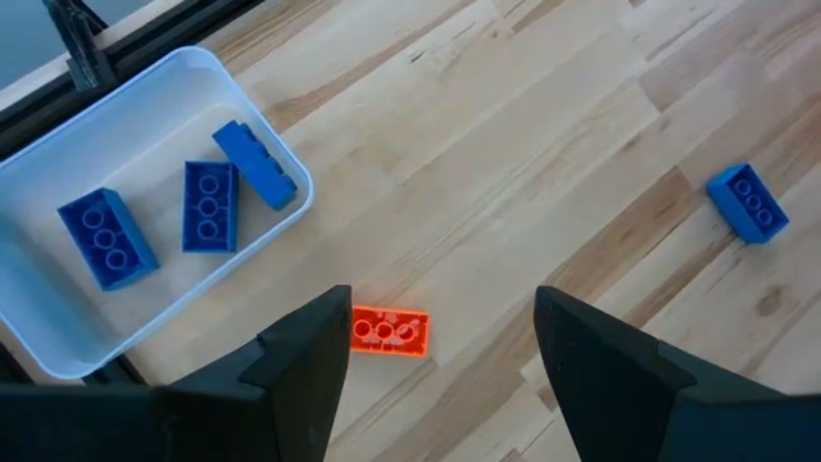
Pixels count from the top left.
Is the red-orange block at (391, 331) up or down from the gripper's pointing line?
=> Down
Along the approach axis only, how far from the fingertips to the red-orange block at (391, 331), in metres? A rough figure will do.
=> ~0.17 m
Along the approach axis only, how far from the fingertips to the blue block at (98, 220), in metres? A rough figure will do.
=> ~0.17 m
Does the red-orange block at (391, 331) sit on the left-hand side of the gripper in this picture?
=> Yep
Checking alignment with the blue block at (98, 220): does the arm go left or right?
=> Left
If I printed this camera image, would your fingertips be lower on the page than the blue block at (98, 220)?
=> Yep
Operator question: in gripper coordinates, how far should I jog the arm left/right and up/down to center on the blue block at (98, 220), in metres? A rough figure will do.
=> 0.23 m to the left, 0.03 m down
